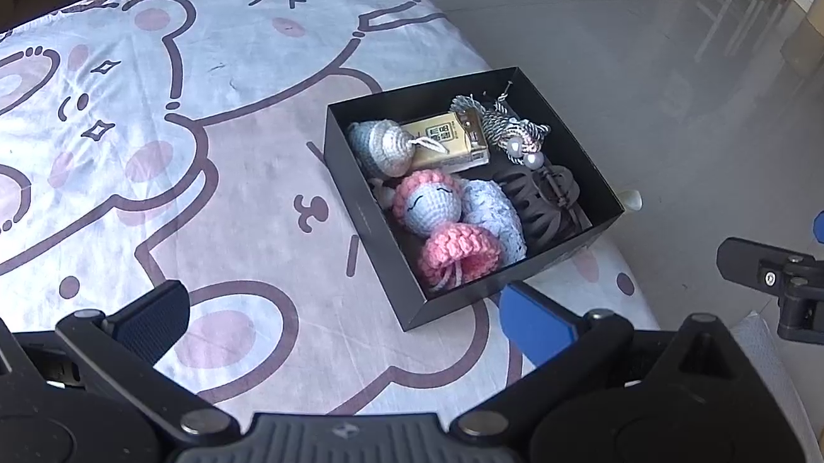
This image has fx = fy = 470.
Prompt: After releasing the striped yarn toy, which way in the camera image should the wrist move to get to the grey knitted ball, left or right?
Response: left

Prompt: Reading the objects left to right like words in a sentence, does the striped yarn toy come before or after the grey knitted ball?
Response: after

